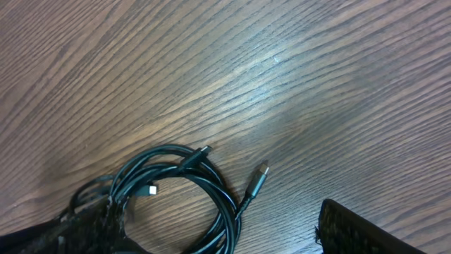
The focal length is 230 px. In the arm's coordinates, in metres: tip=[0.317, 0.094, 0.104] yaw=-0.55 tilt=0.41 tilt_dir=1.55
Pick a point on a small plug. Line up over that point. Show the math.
Small plug: at (258, 178)
Going straight down, the gripper lands at: (251, 155)
Gap right in the picture ≈ 0.007 m
Gap up in the picture ≈ -0.021 m
Picture right, in the arm's axes = (cos(yaw), sin(yaw)) = (cos(-0.55), sin(-0.55)) = (0.853, -0.523)
Picture up, in the arm's axes = (-sin(yaw), cos(yaw)) = (0.523, 0.853)
Move = gap right × picture right + gap up × picture up = 0.007 × (0.853, -0.523) + (-0.021) × (0.523, 0.853) = (-0.005, -0.022) m
Target = tip + move = (0.317, 0.094) + (-0.005, -0.022) = (0.312, 0.072) m
Length of the move = √((-0.005)² + (-0.022)²) = 0.023 m
Lined up to begin with (within 0.02 m)? 0.023 ≥ 0.02, so no
